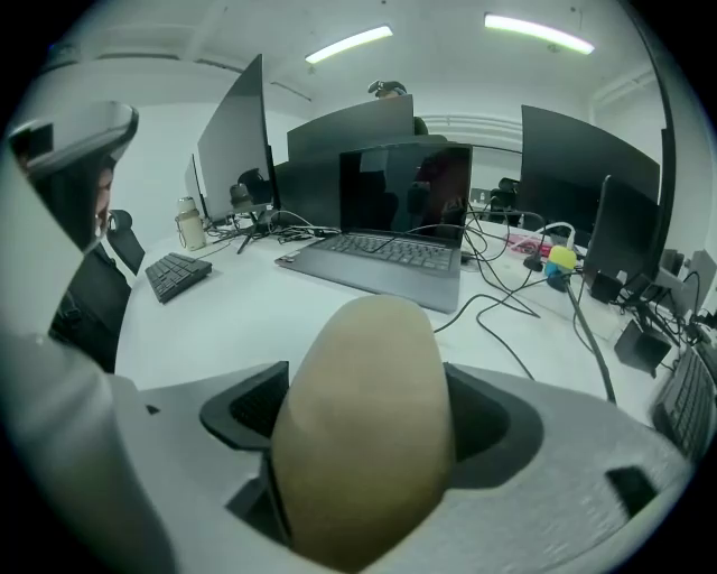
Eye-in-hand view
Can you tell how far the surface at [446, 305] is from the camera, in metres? 0.185 metres
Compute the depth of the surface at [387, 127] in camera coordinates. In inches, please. 17.7 inches
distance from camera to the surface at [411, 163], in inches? 12.2 inches
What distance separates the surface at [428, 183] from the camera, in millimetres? 311 millimetres
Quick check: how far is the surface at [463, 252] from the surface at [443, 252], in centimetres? 5.2 centimetres
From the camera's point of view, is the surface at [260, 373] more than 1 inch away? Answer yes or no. Yes
